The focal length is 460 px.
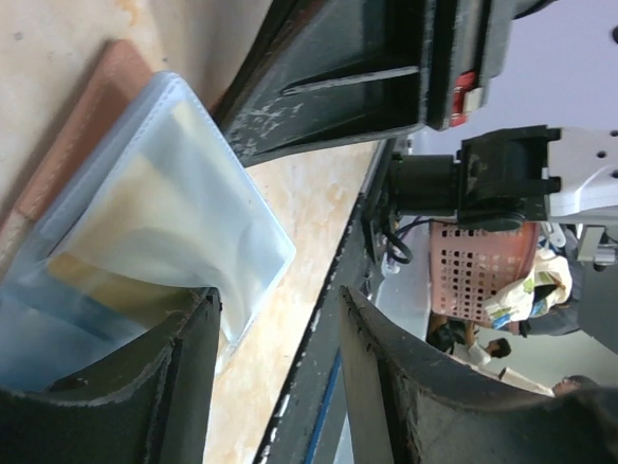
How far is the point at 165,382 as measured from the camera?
79 millimetres

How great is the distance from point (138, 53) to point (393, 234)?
326 mm

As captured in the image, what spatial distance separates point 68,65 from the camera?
0.110 metres

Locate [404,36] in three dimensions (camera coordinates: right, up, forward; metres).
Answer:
(0.033, 0.068, 0.162)

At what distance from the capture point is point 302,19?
0.475 ft

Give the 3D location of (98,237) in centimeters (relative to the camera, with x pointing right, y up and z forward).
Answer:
(-5.4, -0.1, 11.3)

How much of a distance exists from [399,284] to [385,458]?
0.538 meters

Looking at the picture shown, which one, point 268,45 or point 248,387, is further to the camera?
point 248,387

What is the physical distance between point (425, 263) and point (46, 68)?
0.841 m

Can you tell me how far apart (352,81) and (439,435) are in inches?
5.11

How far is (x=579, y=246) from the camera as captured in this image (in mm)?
992

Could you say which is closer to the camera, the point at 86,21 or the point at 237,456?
the point at 86,21

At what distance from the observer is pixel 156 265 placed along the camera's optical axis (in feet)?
0.428

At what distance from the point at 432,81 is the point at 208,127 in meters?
0.082

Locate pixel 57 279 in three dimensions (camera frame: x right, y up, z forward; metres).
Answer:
(-0.061, -0.011, 0.106)

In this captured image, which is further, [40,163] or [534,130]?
[534,130]

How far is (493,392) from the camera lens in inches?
2.70

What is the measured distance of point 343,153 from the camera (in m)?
0.346

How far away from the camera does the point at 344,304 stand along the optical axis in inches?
5.38

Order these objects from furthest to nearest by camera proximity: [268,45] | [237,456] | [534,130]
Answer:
[534,130], [237,456], [268,45]

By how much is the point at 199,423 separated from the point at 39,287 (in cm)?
4.9

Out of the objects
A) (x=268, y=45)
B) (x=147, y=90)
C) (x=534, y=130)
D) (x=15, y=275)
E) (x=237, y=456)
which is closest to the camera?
(x=15, y=275)

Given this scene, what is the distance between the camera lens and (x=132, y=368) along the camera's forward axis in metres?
0.080
